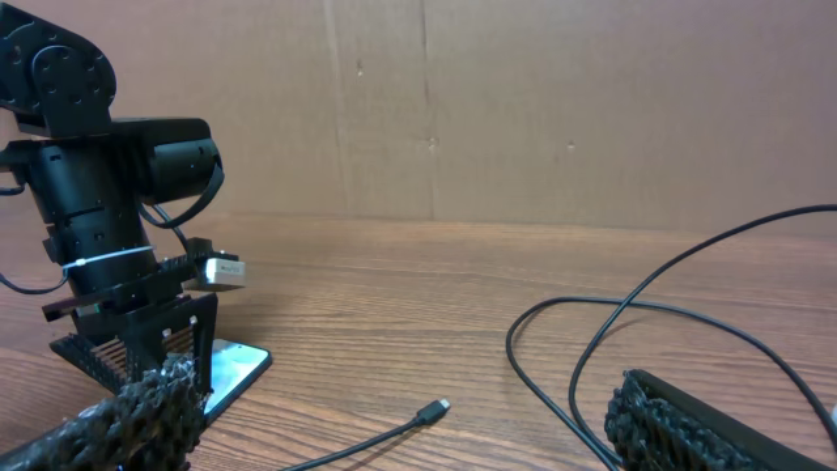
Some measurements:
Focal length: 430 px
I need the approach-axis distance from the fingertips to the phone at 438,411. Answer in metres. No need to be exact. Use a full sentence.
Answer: Only counting the approach direction, the phone at 438,411 is forward of the fingertip plane by 0.16 metres.
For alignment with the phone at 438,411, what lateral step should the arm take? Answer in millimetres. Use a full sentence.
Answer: To line the gripper up with the phone at 438,411, it needs to move 17 millimetres to the right.
